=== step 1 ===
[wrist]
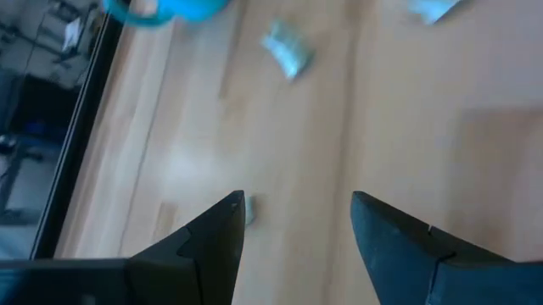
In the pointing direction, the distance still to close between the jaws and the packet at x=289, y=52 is 11.9cm.
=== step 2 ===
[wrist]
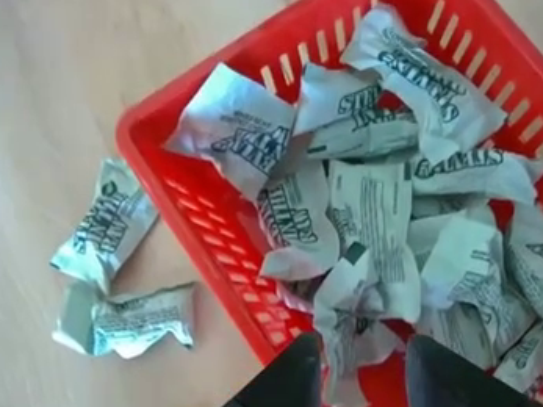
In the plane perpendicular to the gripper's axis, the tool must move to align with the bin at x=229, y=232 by 4.0cm to the left and 0.9cm up.
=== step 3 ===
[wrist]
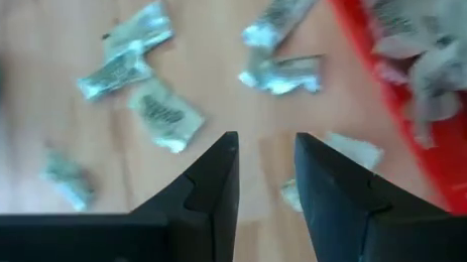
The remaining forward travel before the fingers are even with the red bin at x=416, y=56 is 6.3cm.
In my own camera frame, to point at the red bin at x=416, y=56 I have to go up.
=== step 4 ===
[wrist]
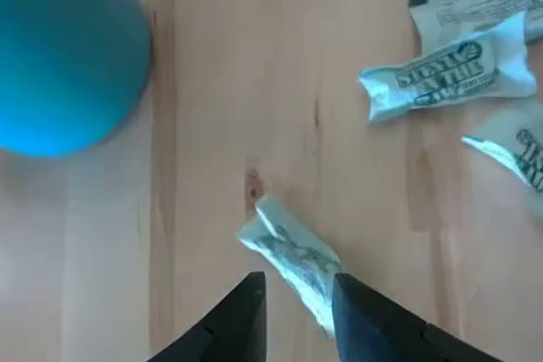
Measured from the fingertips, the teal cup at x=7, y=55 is 11.4cm away.
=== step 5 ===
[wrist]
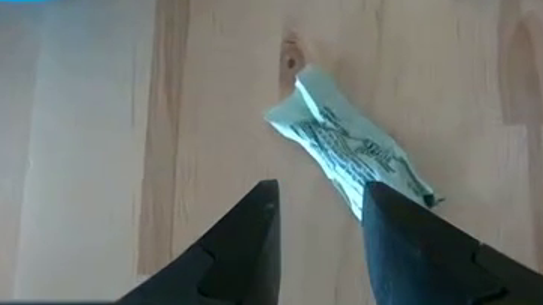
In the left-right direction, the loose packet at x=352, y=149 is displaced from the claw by 1.1cm to the right.
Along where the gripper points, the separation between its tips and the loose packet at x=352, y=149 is 3.0cm.
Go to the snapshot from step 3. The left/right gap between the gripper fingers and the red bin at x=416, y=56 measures 7.9cm to the right.
